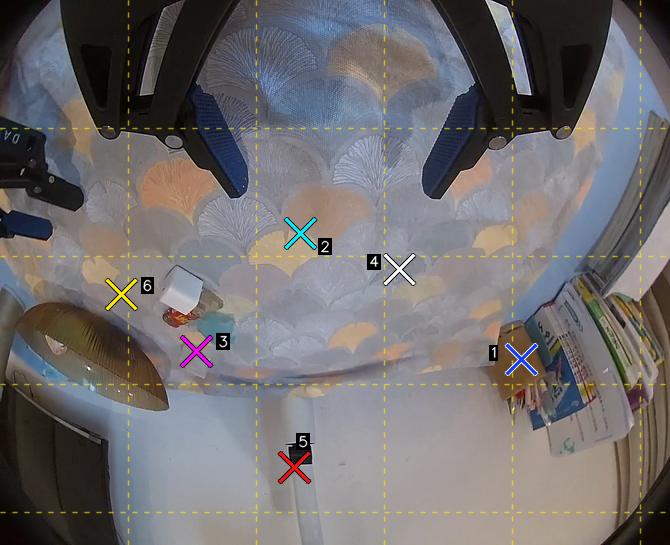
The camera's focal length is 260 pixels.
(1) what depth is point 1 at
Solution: 33.1 cm.
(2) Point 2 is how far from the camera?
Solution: 17.9 cm.
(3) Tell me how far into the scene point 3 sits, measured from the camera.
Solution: 28.4 cm.
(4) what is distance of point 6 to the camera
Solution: 19.6 cm.
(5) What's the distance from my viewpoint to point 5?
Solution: 26.1 cm.
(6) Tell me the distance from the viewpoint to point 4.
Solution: 22.0 cm.
